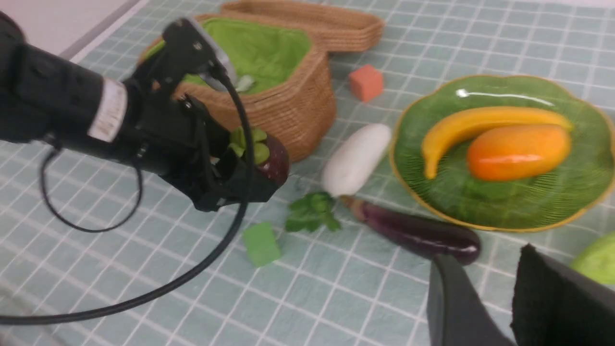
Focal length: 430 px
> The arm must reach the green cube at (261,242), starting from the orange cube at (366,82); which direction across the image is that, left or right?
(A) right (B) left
B
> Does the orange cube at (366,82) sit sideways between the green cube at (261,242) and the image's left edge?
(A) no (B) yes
A
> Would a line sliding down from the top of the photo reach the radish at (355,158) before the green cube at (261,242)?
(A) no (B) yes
B
